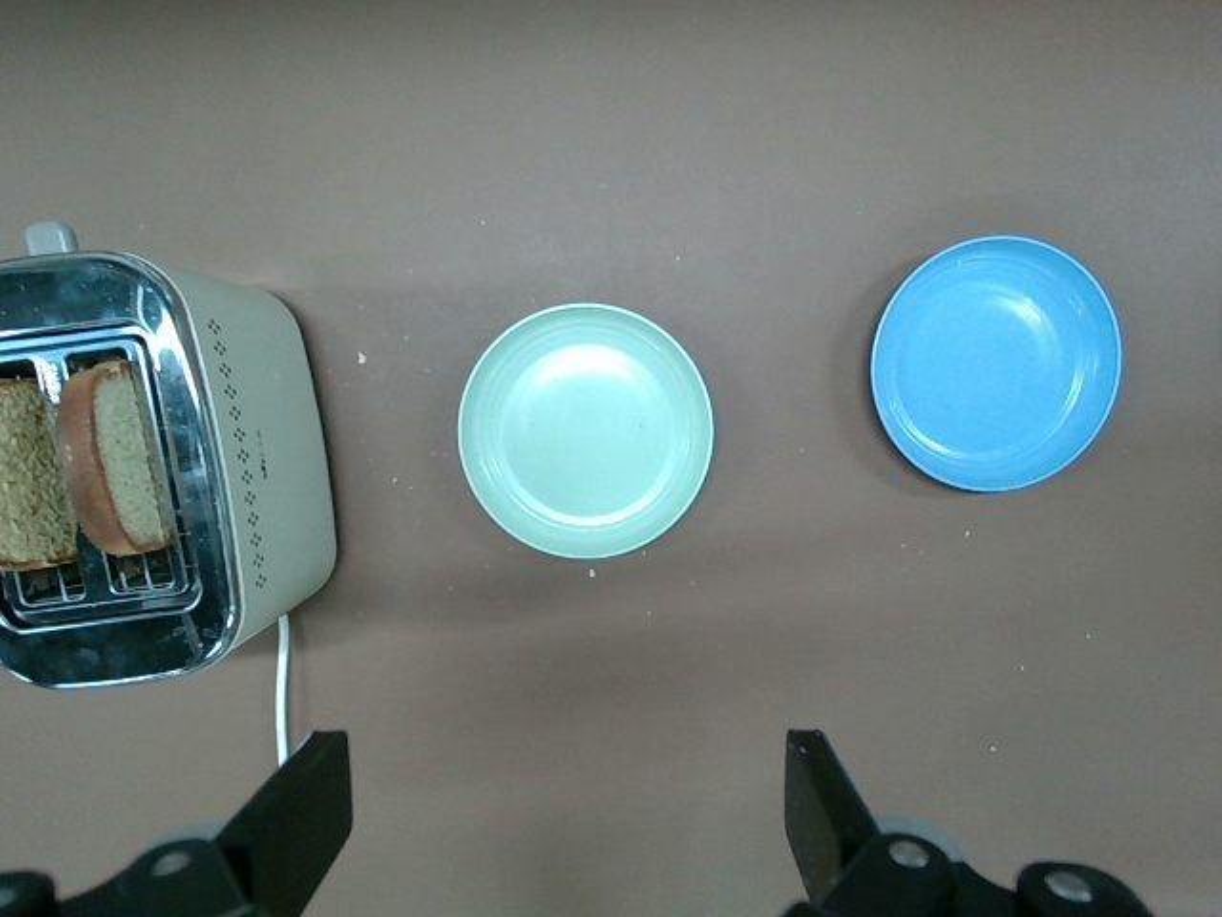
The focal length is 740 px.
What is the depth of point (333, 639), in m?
0.614
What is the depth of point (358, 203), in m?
0.572
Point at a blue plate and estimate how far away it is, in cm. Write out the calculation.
Position in the image: (995, 363)
Endpoints: (996, 237), (996, 490)
Size in pixels = 490 - 237 = 253 px
Real size ≈ 19.5 cm
Depth = focal length × real size / size in pixels = 740 × 19.5 / 253 = 57.0 cm
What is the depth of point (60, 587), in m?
0.426
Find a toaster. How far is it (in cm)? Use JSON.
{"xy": [214, 348], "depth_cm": 43.6}
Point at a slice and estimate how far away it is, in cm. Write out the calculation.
Position in the image: (111, 467)
Endpoints: (88, 368), (133, 552)
Size in pixels = √((133 - 88)² + (552 - 368)²) = 189 px
Real size ≈ 9.9 cm
Depth = focal length × real size / size in pixels = 740 × 9.9 / 189 = 38.8 cm
